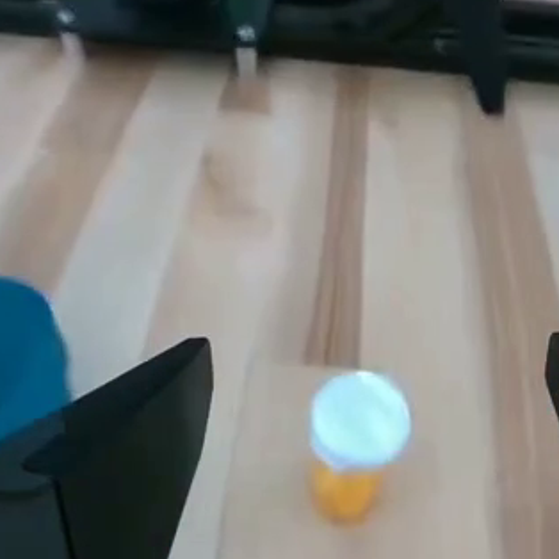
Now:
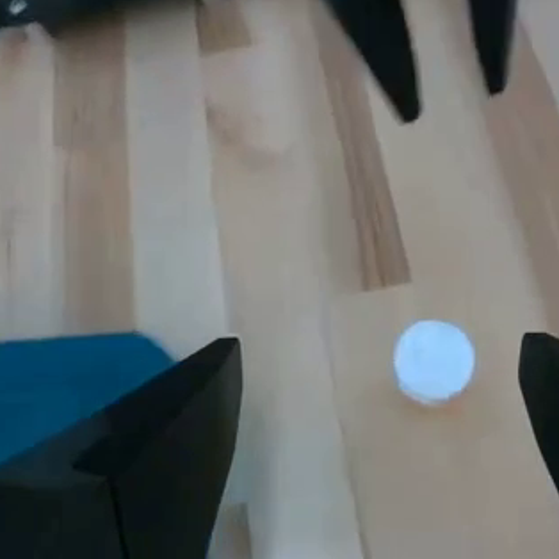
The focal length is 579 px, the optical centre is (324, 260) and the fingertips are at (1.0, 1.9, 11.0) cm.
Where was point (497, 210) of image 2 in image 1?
[468, 324]
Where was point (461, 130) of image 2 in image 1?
[449, 242]
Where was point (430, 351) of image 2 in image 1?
[364, 403]
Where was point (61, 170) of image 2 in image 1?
[34, 163]
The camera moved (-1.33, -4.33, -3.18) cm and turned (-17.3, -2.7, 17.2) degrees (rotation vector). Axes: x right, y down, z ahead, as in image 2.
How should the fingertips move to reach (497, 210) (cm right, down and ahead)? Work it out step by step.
Match in image 1: (468, 324)
Lens distortion: small
Without the rotation = (468, 324) rotated by (17.3, 2.7, -17.2) degrees = (487, 98)
Shift in y = 98 - 210 = -112 px
Pixels from centre = 98 - 260 = -162 px
Depth = (focal length × move down - pixels from centre × move ahead) / shift = (579 × (-4.33) - (-162) × (-3.18)) / (-112) = (-2507.07 - 515.16) / (-112) = -3022.23 / (-112) = 27.0 cm
Right of the camera = (x - centre x) × depth / focal length = (497 - 324) × 27.0 / 579 = 8.1 cm
Down from the camera = (y - centre y) × depth / focal length = (210 - 260) × 27.0 / 579 = -2.3 cm
From the fingertips = (right, down, depth) - fingertips = (8.1, -2.3, 27.0) - (1.0, 1.9, 11.0) = (7.1, -4.2, 16.0) cm
Is that point where the fingertips would close? no
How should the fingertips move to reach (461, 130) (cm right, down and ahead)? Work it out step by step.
Match in image 1: (449, 242)
Lens distortion: small
Without the rotation = (449, 242) rotated by (17.3, 2.7, -17.2) degrees = (448, 16)
Shift in y = 16 - 130 = -114 px
Pixels from centre = 16 - 260 = -244 px
Depth = (focal length × move down - pixels from centre × move ahead) / shift = (579 × (-4.33) - (-244) × (-3.18)) / (-114) = (-2507.07 - 775.92) / (-114) = -3282.99 / (-114) = 28.8 cm
Right of the camera = (x - centre x) × depth / focal length = (461 - 324) × 28.8 / 579 = 6.8 cm
Down from the camera = (y - centre y) × depth / focal length = (130 - 260) × 28.8 / 579 = -6.5 cm
From the fingertips = (right, down, depth) - fingertips = (6.8, -6.5, 28.8) - (1.0, 1.9, 11.0) = (5.8, -8.4, 17.8) cm
Is that point where the fingertips would close? no
